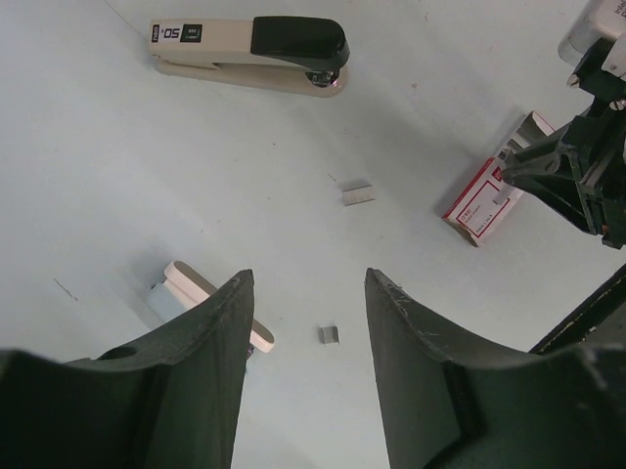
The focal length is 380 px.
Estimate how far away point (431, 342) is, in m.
0.08
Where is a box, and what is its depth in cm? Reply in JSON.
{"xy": [487, 199], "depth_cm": 31.9}
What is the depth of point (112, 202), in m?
0.31
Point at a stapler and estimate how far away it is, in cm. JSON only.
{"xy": [290, 54], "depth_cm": 25.8}
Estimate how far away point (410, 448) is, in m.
0.09
